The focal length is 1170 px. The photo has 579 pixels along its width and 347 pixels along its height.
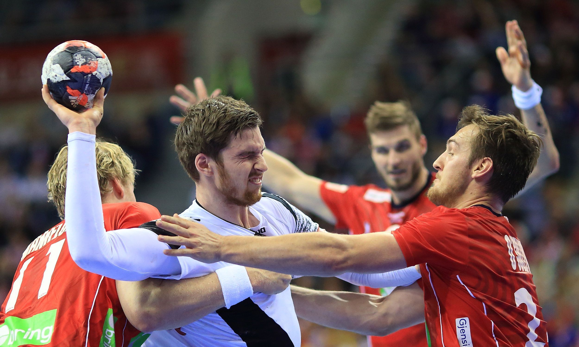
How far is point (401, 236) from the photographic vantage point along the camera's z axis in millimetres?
5852

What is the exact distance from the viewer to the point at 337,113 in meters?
25.9

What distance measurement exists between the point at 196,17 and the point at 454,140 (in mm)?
24783

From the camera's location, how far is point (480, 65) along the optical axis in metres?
21.9

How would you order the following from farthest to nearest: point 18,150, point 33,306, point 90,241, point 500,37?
point 18,150
point 500,37
point 33,306
point 90,241

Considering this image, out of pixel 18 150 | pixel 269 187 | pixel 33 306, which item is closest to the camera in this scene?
pixel 33 306

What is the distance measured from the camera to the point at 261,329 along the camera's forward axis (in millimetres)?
6250

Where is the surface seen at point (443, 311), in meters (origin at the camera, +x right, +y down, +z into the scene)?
(0.81, 0.73, 6.12)

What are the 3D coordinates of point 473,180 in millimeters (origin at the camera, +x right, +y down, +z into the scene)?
(1008, 40, 6383)

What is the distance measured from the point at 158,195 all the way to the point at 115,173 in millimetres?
20183

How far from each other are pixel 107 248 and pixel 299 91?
21877mm

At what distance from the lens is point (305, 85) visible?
29844 mm

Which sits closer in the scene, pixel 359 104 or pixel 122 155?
pixel 122 155

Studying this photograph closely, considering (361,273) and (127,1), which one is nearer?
(361,273)

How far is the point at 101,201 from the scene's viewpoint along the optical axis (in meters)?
6.02

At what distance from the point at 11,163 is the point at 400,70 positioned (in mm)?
8939

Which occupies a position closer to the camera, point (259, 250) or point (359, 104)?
point (259, 250)

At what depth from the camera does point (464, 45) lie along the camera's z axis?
24078mm

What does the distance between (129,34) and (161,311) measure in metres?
23.7

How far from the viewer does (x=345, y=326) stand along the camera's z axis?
754 centimetres

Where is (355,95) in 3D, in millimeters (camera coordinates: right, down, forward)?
(1622, -1918, 28594)

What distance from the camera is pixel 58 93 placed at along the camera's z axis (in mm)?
5738

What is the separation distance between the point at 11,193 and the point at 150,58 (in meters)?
5.22
